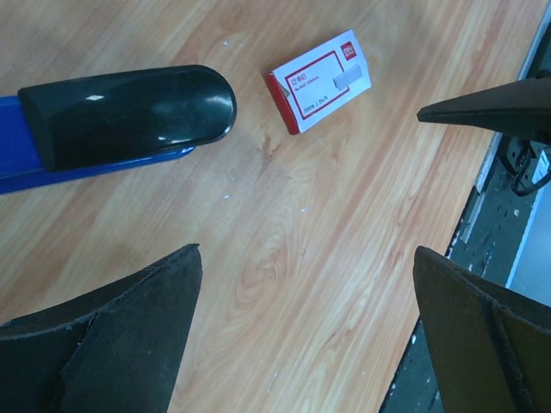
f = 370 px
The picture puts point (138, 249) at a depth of 0.19 meters.
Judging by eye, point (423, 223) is 0.31 meters from the camera.
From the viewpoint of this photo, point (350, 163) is 0.26 meters away.
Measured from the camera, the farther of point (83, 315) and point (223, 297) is point (223, 297).
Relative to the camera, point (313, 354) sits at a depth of 0.25 meters.
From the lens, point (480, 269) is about 0.36 meters away.
